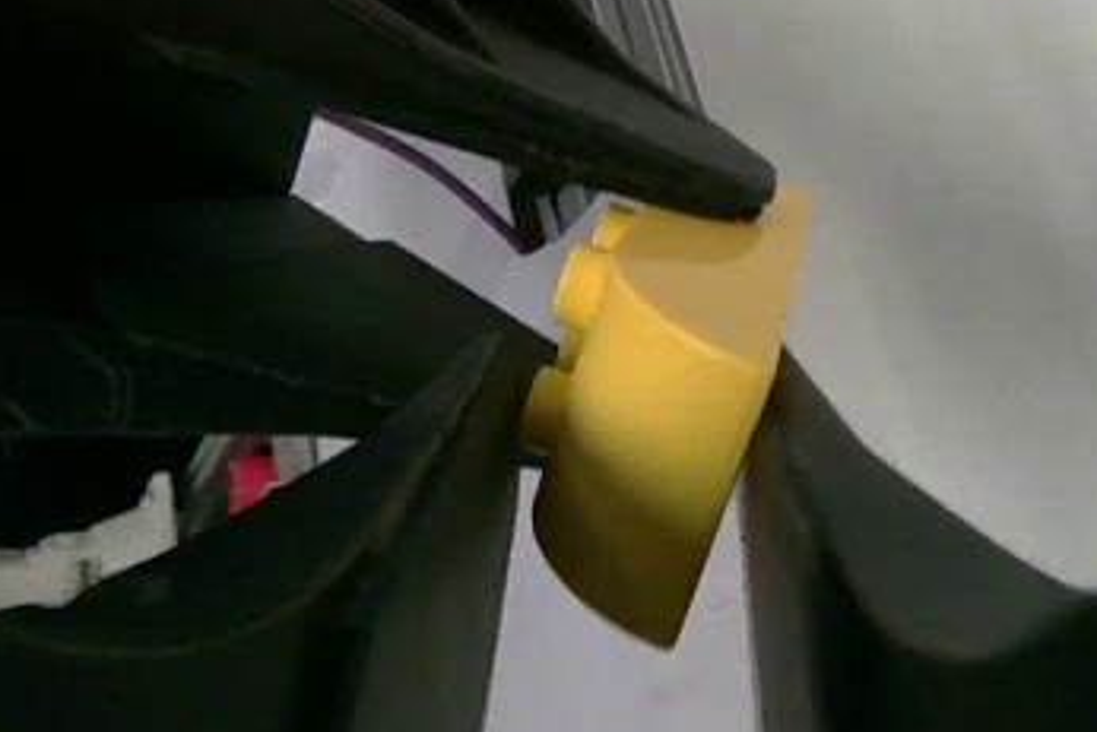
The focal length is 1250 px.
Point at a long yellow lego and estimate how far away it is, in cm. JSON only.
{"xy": [673, 305], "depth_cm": 12.7}
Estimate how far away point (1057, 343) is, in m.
0.317
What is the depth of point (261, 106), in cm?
18.6
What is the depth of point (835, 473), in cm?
9.9
